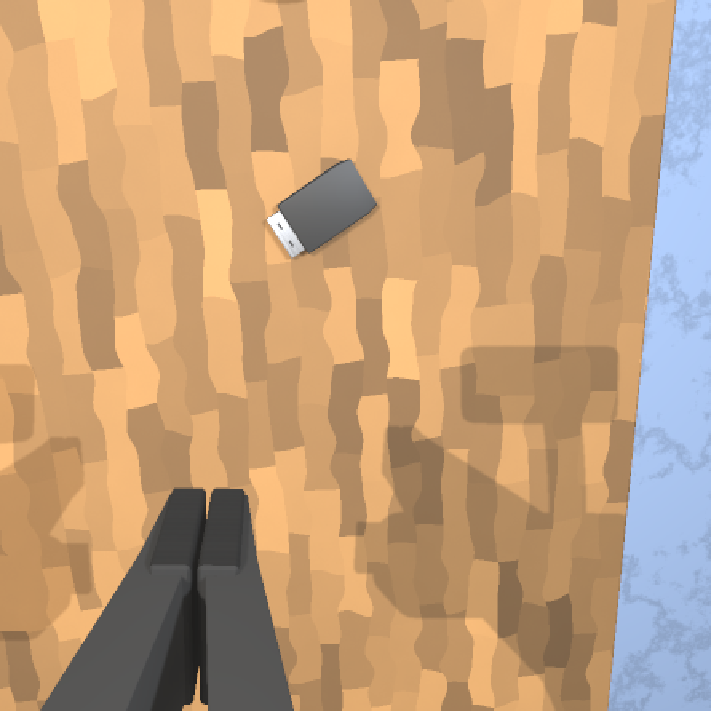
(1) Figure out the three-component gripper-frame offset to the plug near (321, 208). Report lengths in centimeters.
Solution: right: 3.6 centimetres, up: 4.7 centimetres, forward: 22.3 centimetres
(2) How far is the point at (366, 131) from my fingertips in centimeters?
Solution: ~25.3 centimetres
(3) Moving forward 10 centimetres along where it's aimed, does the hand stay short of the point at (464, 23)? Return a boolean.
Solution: true
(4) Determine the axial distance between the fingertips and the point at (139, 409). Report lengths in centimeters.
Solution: ~22.5 centimetres
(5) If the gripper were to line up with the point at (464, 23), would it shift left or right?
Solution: right
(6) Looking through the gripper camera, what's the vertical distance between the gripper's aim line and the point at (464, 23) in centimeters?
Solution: up: 12.9 centimetres
